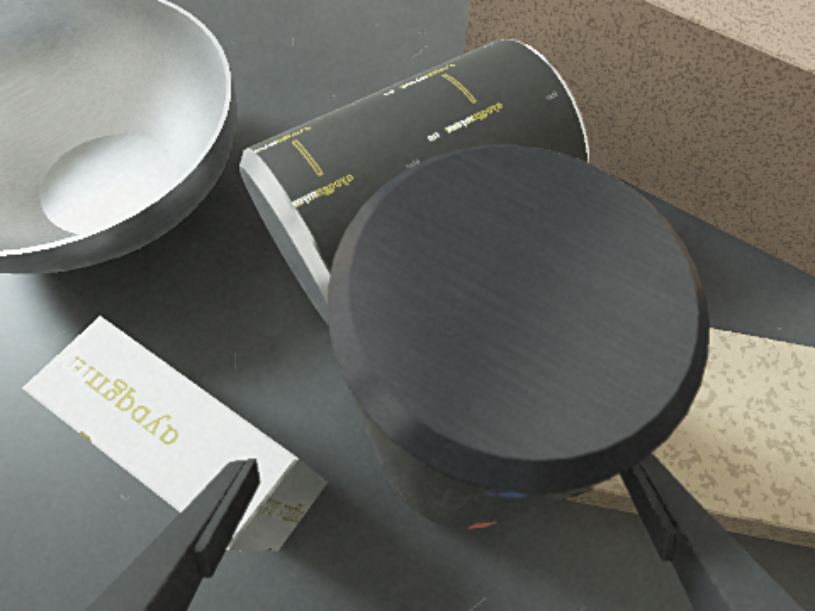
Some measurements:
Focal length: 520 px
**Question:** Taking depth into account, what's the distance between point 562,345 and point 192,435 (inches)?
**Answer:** 4.3 inches

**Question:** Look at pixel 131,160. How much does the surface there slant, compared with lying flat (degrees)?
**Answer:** 0 degrees

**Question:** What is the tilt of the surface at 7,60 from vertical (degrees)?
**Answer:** 32 degrees

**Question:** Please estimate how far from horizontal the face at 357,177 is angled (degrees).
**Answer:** 15 degrees

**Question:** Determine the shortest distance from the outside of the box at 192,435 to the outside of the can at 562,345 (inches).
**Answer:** 0.8 inches

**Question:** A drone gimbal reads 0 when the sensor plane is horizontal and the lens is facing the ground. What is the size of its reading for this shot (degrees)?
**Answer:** 26 degrees

